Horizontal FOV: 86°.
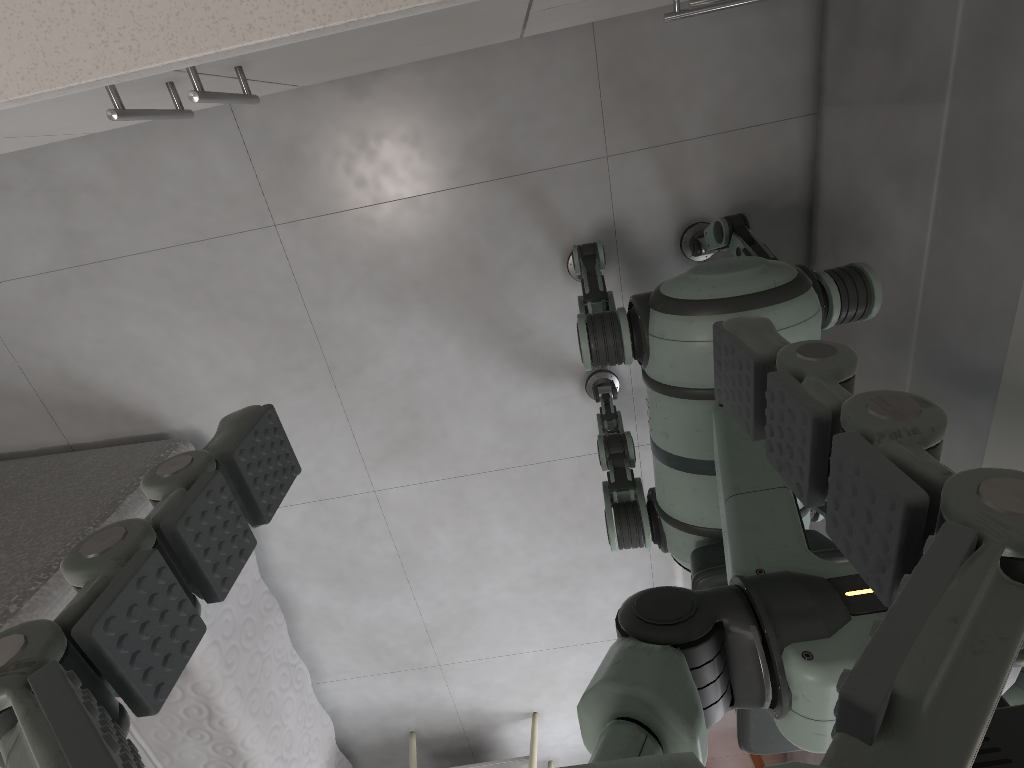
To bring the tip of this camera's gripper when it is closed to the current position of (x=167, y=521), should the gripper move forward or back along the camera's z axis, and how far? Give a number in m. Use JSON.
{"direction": "back", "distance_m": 0.043}

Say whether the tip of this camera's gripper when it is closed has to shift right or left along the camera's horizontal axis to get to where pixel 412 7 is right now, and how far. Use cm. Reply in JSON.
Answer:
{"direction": "left", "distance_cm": 6.4}

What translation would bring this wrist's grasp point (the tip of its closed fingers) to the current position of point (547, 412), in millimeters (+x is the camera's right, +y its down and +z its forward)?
(105, 76, 1415)

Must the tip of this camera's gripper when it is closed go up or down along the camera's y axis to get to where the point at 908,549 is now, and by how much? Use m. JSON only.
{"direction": "down", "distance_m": 0.020}

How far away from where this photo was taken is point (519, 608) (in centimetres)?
190.2

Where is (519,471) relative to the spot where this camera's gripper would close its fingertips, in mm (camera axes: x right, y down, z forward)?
(27, 257, 1502)

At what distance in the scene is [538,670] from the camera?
2.045m

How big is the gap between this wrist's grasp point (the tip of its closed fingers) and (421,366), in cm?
136.7

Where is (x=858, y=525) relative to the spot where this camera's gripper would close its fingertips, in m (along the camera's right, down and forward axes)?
(0.061, 0.019, -0.060)

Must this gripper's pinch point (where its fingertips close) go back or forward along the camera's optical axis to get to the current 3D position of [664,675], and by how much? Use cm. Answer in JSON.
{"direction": "forward", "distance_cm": 27.0}

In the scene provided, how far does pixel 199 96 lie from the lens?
59.1cm

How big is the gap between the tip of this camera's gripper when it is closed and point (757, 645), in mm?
424

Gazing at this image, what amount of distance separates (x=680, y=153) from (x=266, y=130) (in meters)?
0.935

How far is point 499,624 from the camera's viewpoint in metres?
1.935

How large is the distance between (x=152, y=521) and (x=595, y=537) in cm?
175.7

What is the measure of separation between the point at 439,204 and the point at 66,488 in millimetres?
1119

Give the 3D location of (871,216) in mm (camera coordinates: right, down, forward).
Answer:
(723, -337, 1114)

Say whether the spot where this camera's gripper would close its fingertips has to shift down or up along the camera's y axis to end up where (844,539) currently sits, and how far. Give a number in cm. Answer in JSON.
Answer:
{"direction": "down", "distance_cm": 2.2}

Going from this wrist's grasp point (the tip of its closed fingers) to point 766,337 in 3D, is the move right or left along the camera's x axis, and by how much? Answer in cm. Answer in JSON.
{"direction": "right", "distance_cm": 6.2}

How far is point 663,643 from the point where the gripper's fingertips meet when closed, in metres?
0.394
